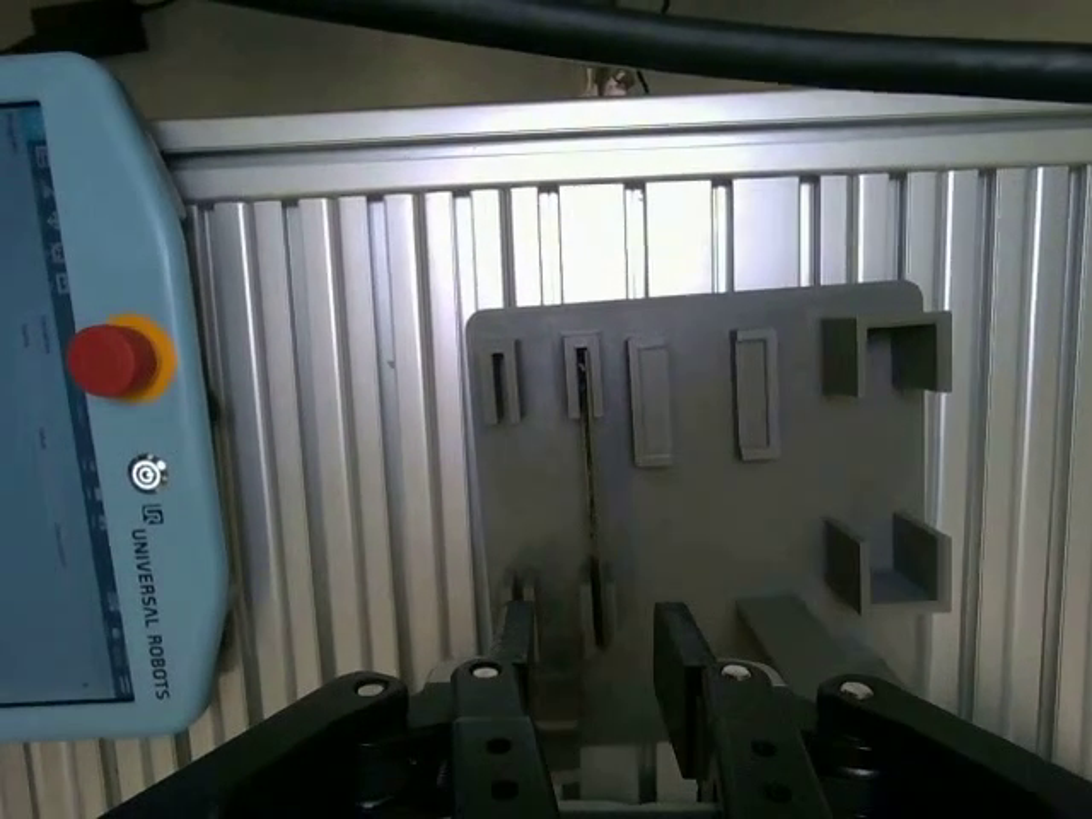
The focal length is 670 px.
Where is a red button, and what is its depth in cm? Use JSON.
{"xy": [111, 359], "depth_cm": 26.0}
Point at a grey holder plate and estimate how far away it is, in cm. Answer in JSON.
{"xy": [748, 422], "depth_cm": 30.2}
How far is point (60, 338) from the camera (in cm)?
28.1
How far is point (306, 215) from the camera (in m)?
0.310
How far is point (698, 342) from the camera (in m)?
0.305
